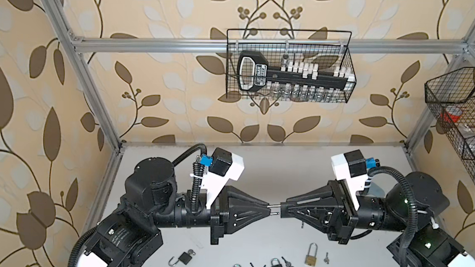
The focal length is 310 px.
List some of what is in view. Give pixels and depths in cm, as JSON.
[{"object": "brass padlock", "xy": [309, 260], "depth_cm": 91.9}, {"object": "black padlock", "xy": [184, 258], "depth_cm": 93.4}, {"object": "red cap in basket", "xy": [451, 114], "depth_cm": 89.2}, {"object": "black tool rack in basket", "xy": [255, 72], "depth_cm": 86.1}]
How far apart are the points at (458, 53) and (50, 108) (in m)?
1.220
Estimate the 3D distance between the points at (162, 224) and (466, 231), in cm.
95.8
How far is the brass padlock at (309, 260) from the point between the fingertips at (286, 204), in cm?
46.2
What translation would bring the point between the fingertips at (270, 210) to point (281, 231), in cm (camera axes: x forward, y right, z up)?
-0.4, 2.0, -3.4
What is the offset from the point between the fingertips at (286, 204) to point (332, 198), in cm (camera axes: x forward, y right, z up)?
-2.5, 7.0, 1.3
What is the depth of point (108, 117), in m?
1.173
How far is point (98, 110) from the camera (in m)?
1.131
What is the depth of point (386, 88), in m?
1.069
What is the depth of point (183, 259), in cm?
93.0
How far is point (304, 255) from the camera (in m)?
0.931
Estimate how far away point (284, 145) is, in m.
1.261
